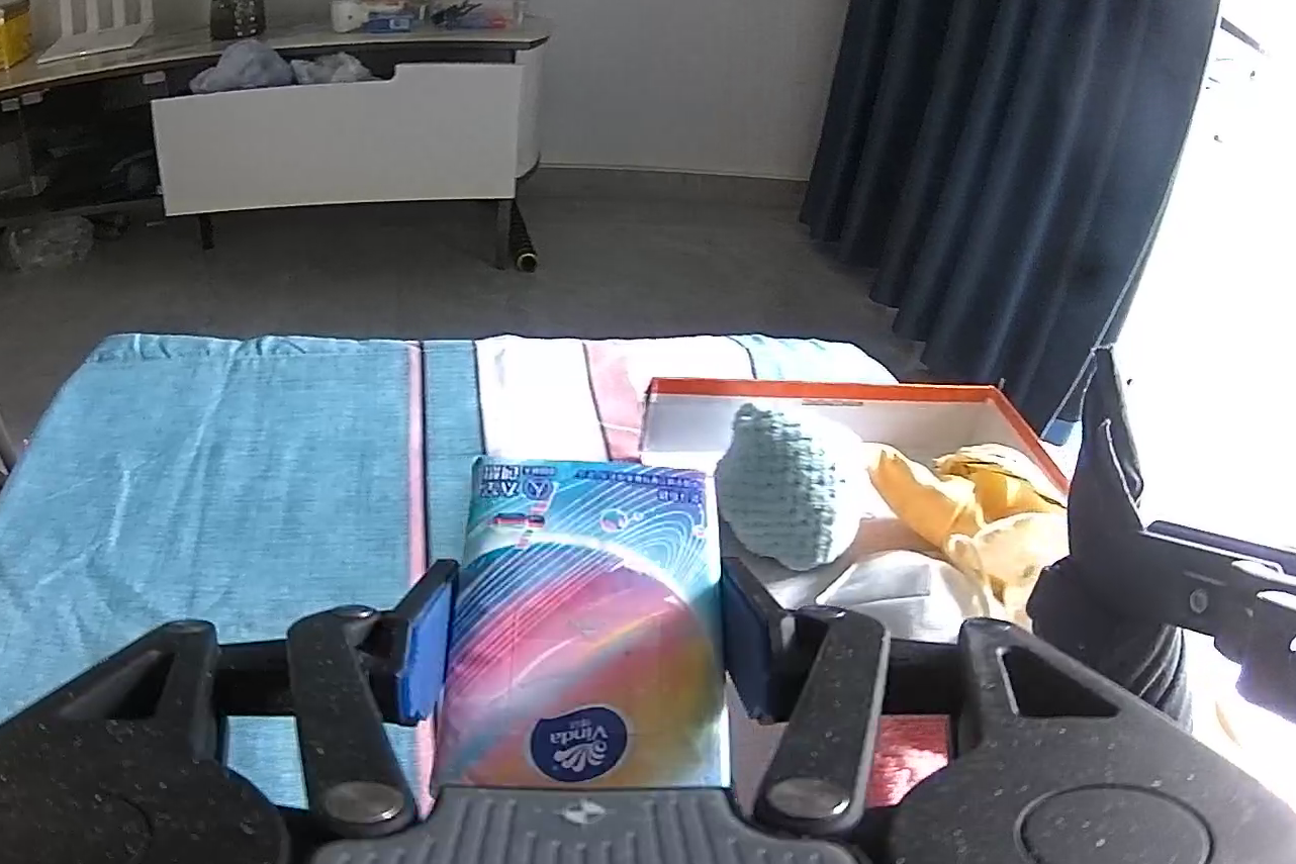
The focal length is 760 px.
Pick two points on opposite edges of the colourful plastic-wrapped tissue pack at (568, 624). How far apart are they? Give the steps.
Actual span: about 4.7 cm
Edge pixels: (453, 621), (719, 630)
Span in the image = sqrt((719 - 453)^2 + (630 - 621)^2) = 266 px
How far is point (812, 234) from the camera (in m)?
1.624
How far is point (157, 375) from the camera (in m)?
0.428
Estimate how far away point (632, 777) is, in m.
0.113
